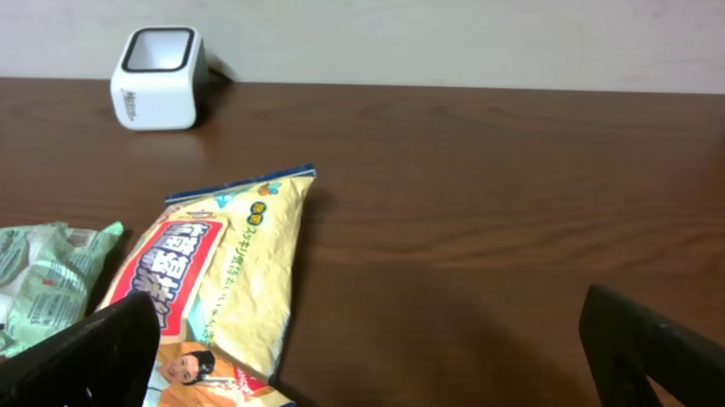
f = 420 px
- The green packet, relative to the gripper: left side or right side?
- Left
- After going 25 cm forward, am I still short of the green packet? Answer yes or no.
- No
